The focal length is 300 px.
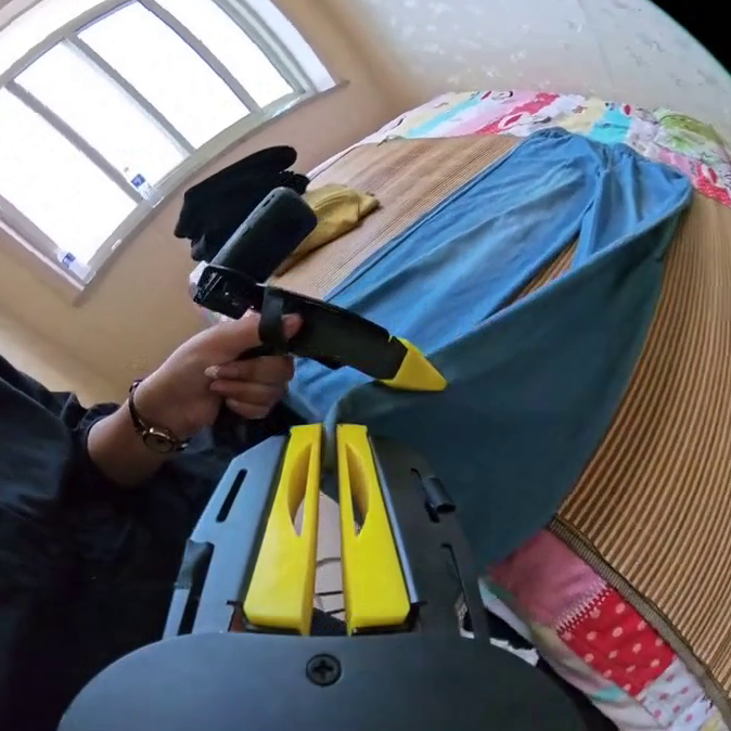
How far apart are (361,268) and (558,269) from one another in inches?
12.38

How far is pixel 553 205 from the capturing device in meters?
0.46

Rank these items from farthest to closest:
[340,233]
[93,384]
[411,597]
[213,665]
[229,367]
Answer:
[93,384] > [340,233] > [229,367] > [411,597] > [213,665]

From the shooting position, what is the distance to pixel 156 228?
1287 millimetres

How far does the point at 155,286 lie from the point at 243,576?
69.24 inches

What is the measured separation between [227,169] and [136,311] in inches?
42.02

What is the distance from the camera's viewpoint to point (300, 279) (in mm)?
634

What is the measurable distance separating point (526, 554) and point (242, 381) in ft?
0.89

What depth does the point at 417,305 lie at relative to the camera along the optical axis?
0.42m

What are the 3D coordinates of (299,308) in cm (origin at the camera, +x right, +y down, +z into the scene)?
(-3.7, -3.3, 17.3)

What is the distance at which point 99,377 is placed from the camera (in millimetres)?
1319

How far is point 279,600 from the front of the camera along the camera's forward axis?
5.0 centimetres

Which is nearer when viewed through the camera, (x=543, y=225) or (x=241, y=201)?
(x=543, y=225)

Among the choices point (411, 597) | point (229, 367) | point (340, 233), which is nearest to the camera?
point (411, 597)

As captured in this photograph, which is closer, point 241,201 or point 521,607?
point 521,607

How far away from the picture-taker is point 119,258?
3.996 feet

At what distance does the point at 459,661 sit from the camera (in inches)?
1.42

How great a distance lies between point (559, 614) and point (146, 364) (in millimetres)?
1949

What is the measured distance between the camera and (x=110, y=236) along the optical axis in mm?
1194

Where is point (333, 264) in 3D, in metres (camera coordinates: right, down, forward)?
(-0.061, -0.209, 0.615)

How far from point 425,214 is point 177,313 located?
1441mm

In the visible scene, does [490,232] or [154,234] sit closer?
[490,232]

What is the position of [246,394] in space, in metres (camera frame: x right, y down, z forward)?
(-0.084, 0.018, 0.204)
